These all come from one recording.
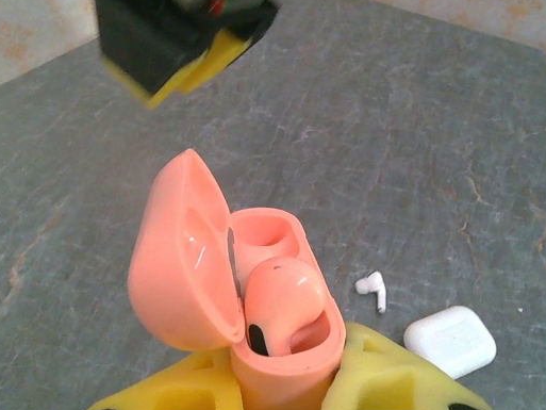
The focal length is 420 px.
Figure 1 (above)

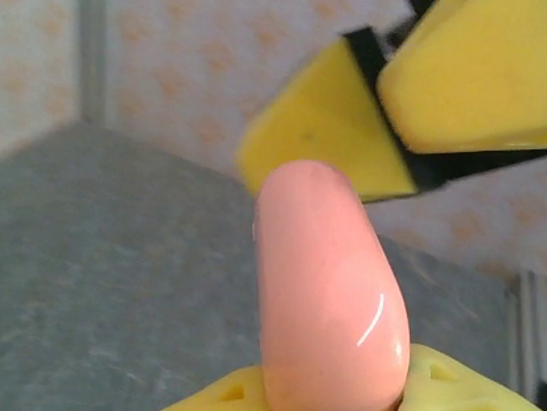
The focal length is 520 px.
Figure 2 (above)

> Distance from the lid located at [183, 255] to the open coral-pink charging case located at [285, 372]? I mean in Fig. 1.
I get 1.0 inches.
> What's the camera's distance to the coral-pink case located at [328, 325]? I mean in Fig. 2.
Approximately 2.6 inches.
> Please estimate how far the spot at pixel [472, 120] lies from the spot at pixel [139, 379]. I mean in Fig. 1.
About 17.0 inches apart.
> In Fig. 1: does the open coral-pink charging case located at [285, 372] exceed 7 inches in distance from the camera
nope
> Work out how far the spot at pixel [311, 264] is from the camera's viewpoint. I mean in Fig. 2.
2.8 inches.
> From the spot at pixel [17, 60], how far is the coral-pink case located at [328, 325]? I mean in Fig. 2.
~30.3 inches
